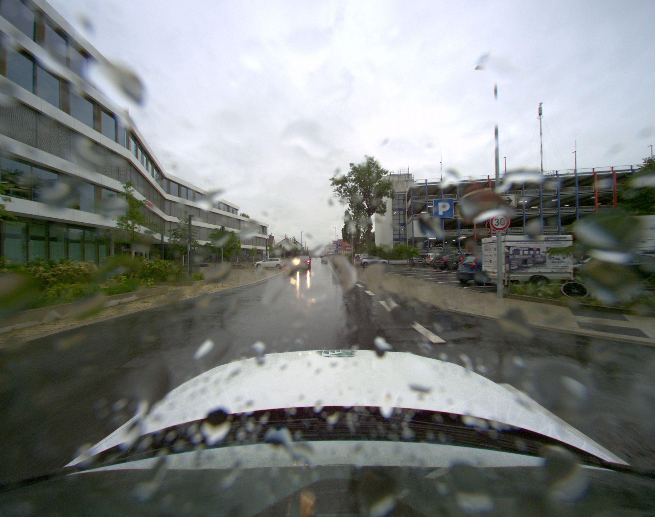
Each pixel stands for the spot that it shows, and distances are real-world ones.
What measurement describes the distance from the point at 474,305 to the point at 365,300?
11.2ft

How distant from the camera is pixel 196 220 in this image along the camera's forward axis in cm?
5621

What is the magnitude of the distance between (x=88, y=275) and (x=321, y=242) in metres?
44.1

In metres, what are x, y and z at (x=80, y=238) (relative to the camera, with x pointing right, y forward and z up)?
(-36.71, 35.84, 2.65)

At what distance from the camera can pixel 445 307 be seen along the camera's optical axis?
7608 mm

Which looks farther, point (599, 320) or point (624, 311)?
point (624, 311)

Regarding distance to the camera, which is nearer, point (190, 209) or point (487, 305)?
point (487, 305)

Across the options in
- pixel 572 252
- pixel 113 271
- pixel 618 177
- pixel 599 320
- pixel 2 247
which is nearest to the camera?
pixel 599 320

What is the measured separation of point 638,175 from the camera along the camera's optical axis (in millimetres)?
35628

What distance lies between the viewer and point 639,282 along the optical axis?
1001cm

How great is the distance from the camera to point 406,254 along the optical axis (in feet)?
133

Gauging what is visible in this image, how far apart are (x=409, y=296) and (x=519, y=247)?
4438mm

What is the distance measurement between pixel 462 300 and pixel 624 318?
3598 mm

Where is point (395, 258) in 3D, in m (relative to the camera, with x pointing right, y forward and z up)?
(10.54, 41.04, -0.29)

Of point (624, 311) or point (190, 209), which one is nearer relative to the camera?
point (624, 311)

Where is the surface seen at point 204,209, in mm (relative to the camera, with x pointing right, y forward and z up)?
(-30679, 58831, 11253)

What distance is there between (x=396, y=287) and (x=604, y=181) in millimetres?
56799

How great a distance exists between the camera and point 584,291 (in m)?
7.57

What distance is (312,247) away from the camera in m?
63.3

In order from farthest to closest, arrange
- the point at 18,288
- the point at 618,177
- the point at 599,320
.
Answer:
the point at 618,177
the point at 18,288
the point at 599,320

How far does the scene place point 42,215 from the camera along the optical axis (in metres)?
20.2

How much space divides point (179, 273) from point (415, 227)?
38.4 meters

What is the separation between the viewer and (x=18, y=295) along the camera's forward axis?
659 centimetres
